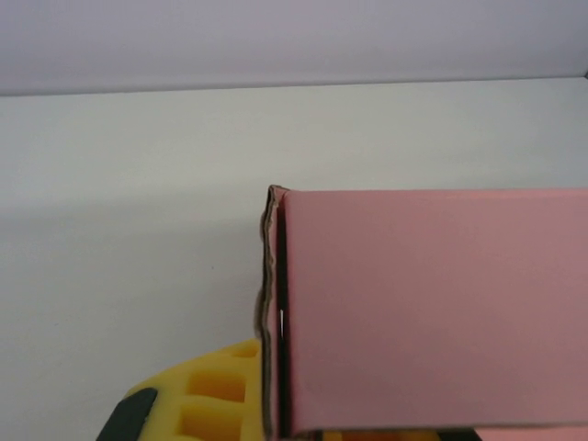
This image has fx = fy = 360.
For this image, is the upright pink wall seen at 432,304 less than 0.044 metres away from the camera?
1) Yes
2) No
2
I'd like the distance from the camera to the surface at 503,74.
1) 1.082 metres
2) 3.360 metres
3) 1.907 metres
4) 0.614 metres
4
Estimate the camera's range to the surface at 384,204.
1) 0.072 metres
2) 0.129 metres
1
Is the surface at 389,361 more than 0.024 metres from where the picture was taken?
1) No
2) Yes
2
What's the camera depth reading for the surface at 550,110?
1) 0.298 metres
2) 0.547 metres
2
